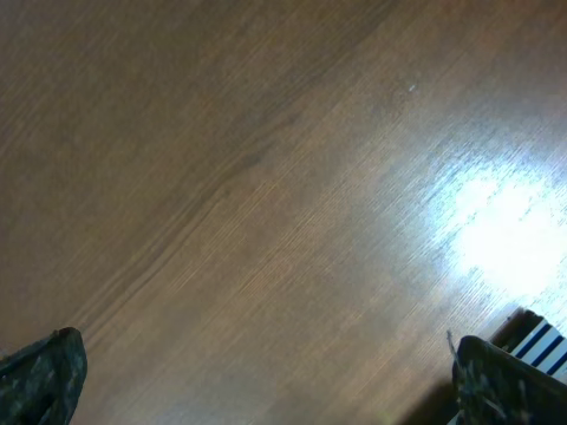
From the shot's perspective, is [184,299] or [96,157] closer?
[96,157]

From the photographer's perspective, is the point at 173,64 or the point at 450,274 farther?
the point at 450,274

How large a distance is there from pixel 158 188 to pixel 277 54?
0.550ft

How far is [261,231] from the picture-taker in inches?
14.82

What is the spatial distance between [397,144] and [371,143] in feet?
0.086

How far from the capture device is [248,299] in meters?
0.384

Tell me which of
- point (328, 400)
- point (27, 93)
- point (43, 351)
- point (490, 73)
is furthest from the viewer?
point (328, 400)

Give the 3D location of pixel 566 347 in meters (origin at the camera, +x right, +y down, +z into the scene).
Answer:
(0.295, 0.141, 0.404)

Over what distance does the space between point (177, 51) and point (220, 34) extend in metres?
0.042

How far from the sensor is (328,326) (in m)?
0.396

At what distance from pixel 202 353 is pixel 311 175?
0.210 metres

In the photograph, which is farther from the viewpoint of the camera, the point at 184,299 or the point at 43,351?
the point at 184,299

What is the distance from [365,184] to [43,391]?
337mm

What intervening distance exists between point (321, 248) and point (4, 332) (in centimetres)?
32.2

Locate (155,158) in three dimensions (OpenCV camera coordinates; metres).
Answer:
(-0.121, -0.051, 0.357)

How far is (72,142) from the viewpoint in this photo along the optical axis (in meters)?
0.348

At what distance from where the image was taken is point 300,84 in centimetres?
36.3

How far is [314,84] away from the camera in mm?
364

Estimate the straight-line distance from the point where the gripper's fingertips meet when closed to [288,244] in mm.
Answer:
286

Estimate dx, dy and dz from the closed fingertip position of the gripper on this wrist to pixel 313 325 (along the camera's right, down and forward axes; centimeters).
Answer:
(3.3, 8.1, 29.9)

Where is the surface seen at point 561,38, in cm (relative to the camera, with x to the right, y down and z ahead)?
(27.5, -17.3, 38.3)

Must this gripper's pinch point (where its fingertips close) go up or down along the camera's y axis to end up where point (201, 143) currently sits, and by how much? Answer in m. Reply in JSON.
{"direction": "up", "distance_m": 0.100}

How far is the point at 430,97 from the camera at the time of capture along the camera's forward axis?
1.236 feet

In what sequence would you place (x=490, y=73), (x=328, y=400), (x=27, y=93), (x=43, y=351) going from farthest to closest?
(x=328, y=400) → (x=490, y=73) → (x=27, y=93) → (x=43, y=351)

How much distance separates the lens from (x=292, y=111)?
365 mm

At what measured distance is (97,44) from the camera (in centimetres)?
34.0

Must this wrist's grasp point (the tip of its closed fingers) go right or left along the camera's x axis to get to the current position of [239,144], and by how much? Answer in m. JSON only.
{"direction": "left", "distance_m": 0.039}
